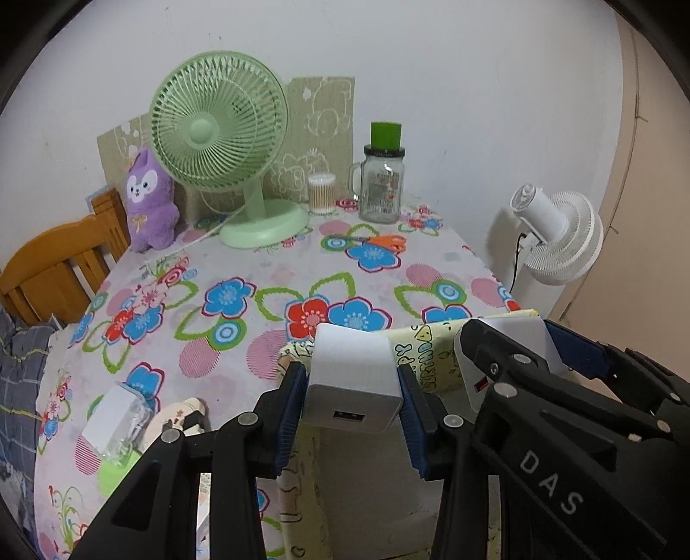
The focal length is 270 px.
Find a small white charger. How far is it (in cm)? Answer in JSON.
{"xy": [353, 390], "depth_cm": 9.6}
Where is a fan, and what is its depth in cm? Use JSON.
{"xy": [219, 111], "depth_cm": 23.5}
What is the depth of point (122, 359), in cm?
24.7
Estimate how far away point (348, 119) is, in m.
0.46
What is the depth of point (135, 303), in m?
0.32
